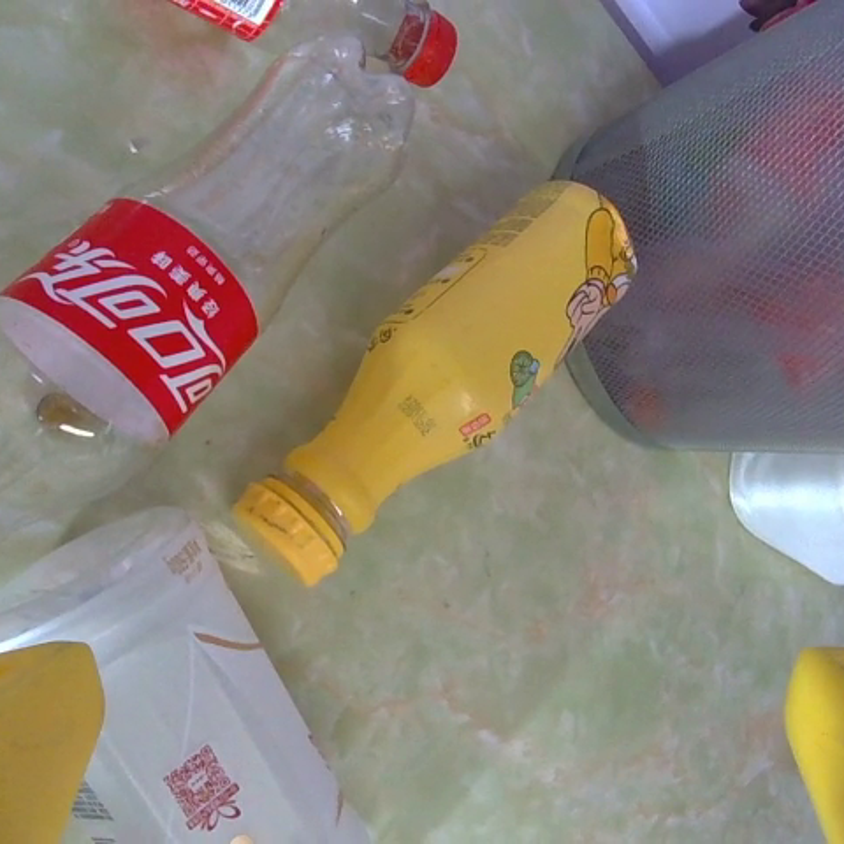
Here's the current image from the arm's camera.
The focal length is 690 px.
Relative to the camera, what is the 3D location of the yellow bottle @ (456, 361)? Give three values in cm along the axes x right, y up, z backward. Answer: (0.8, 2.3, -26.2)
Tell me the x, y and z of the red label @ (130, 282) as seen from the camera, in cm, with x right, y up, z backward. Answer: (-8.4, 3.8, -19.0)
